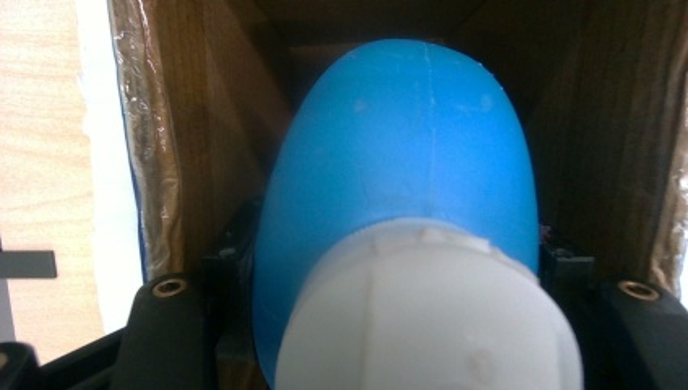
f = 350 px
### Estimate how far from the lens the blue bottle at x=406, y=163 is. [centimeters] Roughly is fine. Answer in JSON.
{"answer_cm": 7}

### Need depth of the point at x=435, y=163 from the camera. [centimeters] Roughly is fine. Answer in JSON.
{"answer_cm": 7}

### Checking: how far is the white cap at x=430, y=317 from my camera right now? [centimeters] Roughly is fine. Answer in JSON.
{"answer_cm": 5}

